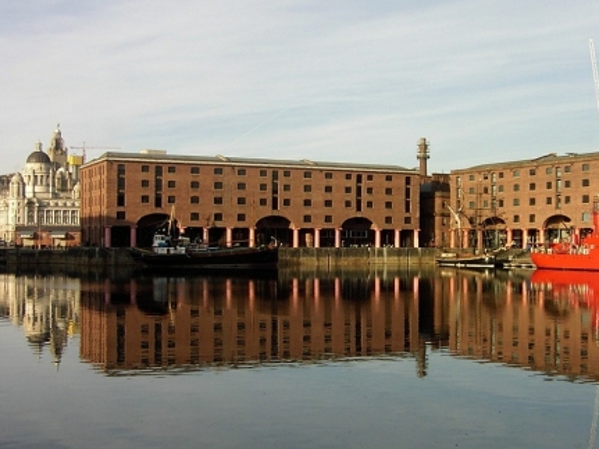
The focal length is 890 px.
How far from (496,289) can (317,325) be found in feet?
95.4

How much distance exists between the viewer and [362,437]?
17782 mm

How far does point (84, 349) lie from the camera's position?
3061 centimetres

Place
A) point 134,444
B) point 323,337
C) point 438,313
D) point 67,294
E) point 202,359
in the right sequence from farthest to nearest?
point 67,294, point 438,313, point 323,337, point 202,359, point 134,444

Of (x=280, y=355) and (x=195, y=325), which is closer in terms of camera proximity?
(x=280, y=355)

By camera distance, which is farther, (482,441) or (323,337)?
(323,337)

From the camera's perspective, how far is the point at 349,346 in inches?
1220

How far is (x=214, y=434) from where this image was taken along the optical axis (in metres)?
18.1

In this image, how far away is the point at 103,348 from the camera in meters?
30.8

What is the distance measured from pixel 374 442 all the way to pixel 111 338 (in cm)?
1792

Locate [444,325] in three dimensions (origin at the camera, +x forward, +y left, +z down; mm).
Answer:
(37680, -6177, 4341)

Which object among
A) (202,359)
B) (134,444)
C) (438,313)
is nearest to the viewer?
(134,444)

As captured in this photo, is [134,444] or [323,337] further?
[323,337]

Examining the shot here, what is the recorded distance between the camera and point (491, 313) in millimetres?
43134

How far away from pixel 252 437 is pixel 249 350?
479 inches

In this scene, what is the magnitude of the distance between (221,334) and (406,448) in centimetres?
1827

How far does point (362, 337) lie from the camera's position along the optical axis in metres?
33.7

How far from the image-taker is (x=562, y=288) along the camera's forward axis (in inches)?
2526

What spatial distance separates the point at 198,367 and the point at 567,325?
17807 millimetres

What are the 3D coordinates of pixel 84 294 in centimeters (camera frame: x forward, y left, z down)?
(5839, 1393, 451)

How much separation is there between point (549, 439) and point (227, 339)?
17201 mm

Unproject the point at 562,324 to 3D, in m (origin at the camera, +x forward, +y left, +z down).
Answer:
(37.58, -11.28, 4.30)

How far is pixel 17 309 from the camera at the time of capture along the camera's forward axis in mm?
46944
